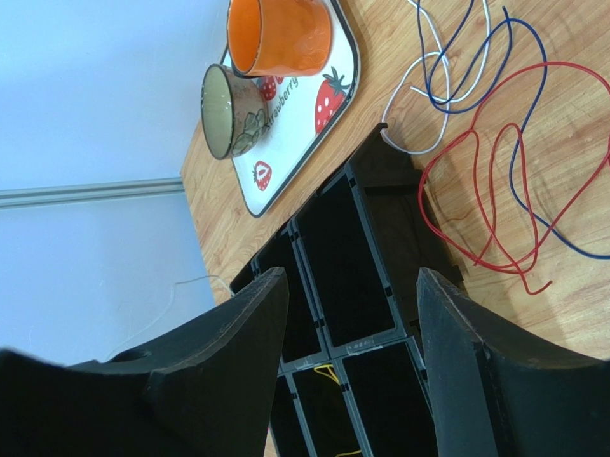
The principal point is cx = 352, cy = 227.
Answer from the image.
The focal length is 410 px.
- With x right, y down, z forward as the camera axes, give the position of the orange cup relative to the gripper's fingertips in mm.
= [-70, -210, 248]
